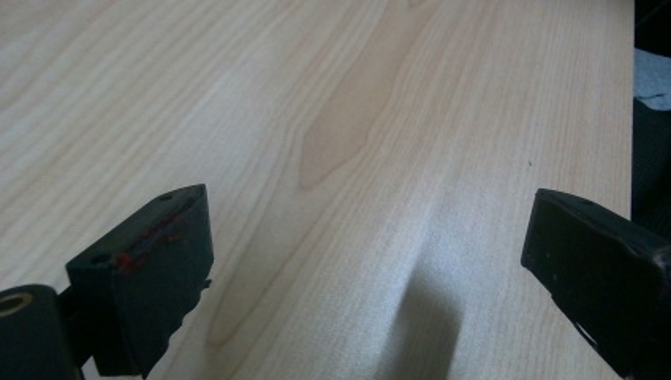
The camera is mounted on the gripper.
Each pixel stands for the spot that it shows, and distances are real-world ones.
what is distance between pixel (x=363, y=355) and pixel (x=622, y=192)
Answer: 13.6 centimetres
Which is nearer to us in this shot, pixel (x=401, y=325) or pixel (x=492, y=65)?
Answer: pixel (x=401, y=325)
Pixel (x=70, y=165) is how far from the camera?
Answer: 11.7 centimetres
